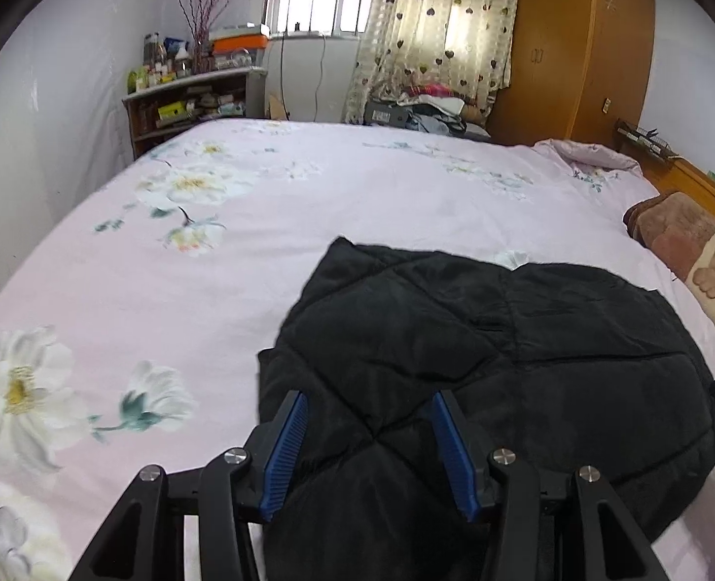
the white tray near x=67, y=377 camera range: White tray not found
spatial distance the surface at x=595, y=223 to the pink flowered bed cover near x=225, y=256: 79.6 cm
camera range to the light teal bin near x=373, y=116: Not in view
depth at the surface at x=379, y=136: 81.6 cm
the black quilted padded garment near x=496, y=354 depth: 14.9 cm
